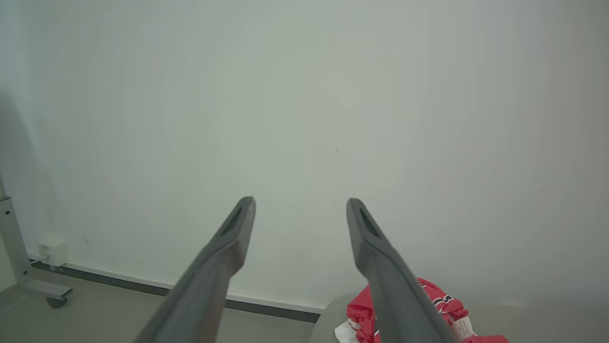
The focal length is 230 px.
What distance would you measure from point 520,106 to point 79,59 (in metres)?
1.200

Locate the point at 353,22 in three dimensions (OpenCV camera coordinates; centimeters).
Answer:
(11.7, -39.6, 53.9)

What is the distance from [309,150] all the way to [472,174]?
43.5 centimetres

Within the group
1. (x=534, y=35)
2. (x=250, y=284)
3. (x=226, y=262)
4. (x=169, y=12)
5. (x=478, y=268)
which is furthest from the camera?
(x=250, y=284)

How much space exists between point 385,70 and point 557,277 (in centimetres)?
78.1

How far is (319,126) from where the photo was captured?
0.622 metres

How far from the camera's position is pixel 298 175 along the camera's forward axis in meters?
0.668

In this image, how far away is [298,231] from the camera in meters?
0.721

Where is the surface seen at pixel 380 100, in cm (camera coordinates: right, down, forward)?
(19.3, -22.5, 58.2)

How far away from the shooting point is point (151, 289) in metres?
0.856

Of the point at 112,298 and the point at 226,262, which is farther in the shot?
the point at 112,298

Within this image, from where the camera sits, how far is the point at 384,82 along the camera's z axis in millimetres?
569

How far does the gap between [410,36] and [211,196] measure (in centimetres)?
68.2

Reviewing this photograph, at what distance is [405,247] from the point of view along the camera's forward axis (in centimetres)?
68.8

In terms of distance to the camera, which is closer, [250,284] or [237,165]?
[237,165]

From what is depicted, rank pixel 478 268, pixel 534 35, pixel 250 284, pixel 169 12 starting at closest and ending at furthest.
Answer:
pixel 534 35 → pixel 169 12 → pixel 478 268 → pixel 250 284

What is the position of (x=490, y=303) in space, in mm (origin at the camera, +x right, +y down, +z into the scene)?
(579, 350, 699)

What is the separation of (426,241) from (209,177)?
66.9 centimetres

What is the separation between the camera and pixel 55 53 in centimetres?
65.2

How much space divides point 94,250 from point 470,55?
1.334 metres

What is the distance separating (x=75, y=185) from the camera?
779 millimetres

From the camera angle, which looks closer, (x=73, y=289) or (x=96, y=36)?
(x=96, y=36)

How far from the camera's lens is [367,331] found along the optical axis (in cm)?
33.8
